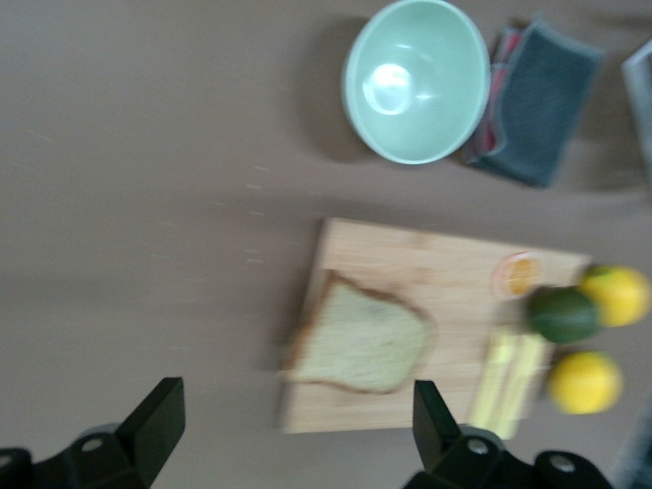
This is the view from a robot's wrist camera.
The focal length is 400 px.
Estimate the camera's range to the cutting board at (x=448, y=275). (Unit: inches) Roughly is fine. 17 in
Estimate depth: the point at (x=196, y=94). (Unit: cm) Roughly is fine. 31 cm
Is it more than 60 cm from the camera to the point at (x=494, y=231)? No
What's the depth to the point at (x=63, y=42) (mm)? 274 mm
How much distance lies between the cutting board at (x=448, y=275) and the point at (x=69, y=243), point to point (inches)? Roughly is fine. 14 in
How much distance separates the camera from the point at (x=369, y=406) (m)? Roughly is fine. 0.45 m
